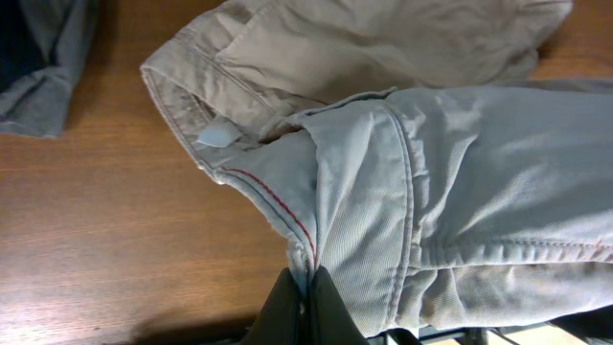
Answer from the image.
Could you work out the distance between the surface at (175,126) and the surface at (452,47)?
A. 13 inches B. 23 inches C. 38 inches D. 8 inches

A

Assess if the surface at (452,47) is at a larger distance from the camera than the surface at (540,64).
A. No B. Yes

A

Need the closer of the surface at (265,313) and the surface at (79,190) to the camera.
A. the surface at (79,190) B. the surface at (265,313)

B

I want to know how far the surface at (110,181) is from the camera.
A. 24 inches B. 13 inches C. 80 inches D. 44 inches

B

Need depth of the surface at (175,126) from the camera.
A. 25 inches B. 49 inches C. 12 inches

C

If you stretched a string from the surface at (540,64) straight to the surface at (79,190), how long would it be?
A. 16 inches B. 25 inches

B

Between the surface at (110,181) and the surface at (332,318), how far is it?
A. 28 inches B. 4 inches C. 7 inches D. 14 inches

D

